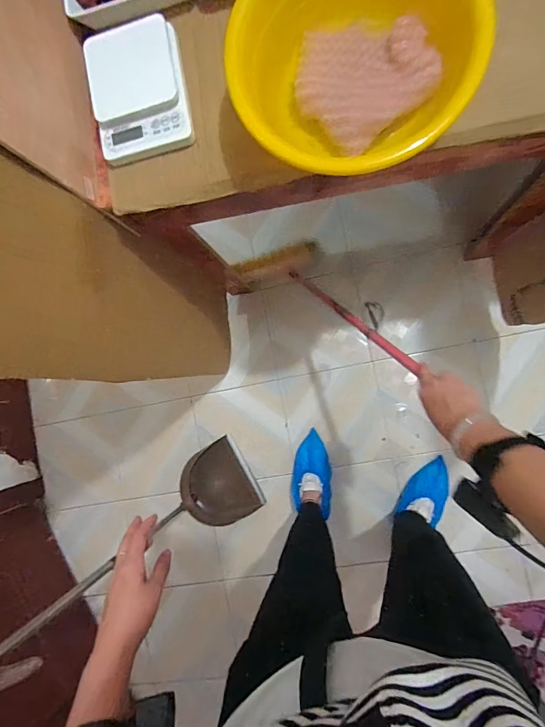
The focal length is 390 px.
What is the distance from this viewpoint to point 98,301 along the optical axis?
1.922 ft

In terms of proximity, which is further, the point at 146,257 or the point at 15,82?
the point at 146,257

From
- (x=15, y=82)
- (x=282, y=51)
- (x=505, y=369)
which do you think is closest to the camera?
(x=15, y=82)

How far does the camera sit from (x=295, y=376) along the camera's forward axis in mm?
1247

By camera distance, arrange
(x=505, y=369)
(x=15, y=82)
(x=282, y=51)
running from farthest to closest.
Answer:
(x=505, y=369) > (x=282, y=51) > (x=15, y=82)

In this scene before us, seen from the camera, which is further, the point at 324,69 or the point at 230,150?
the point at 230,150

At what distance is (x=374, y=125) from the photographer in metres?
0.47

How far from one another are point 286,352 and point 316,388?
0.15m

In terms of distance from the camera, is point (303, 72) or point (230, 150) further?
point (230, 150)

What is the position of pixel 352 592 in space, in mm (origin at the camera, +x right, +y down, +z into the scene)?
(243, 693, 1165)

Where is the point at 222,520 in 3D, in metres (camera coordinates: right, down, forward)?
(-0.161, 0.511, 1.259)

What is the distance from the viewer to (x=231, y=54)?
446 mm

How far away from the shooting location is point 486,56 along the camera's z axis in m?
0.40

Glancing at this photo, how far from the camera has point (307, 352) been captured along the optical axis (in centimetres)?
123.2

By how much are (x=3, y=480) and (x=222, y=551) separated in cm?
75.1

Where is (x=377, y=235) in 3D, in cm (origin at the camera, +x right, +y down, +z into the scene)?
(31.7, -38.7, 116.2)

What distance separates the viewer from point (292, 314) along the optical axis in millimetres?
1235

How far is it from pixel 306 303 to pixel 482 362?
0.57m

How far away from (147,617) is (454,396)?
447 millimetres

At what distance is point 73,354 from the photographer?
0.54 metres

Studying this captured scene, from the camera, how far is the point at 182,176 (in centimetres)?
56.4

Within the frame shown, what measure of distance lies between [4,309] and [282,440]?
0.94 metres

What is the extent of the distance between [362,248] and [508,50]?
2.182ft
